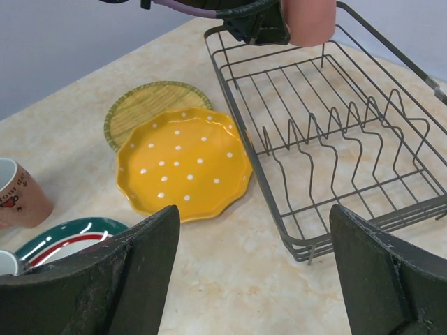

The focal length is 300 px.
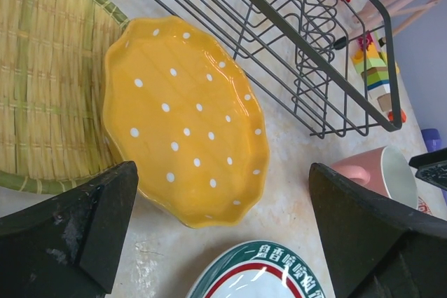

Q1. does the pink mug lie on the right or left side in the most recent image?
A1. right

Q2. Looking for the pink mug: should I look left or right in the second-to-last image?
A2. left

